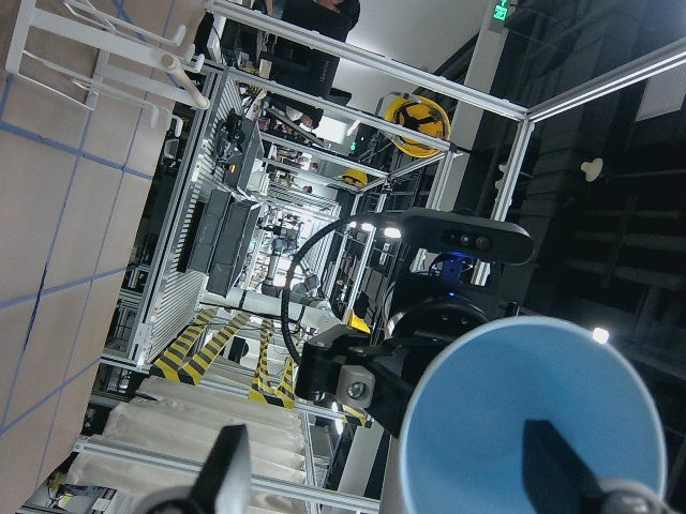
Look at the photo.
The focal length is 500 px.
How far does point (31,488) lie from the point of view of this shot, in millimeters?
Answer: 1069 mm, roughly.
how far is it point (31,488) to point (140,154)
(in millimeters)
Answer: Somewhere around 769 mm.
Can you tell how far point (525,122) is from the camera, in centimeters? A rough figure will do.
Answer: Its depth is about 137 cm.
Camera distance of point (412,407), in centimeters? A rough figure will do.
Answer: I'd say 20 cm.
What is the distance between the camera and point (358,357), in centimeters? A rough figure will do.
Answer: The depth is 26 cm.
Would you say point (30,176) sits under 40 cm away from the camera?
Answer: Nope
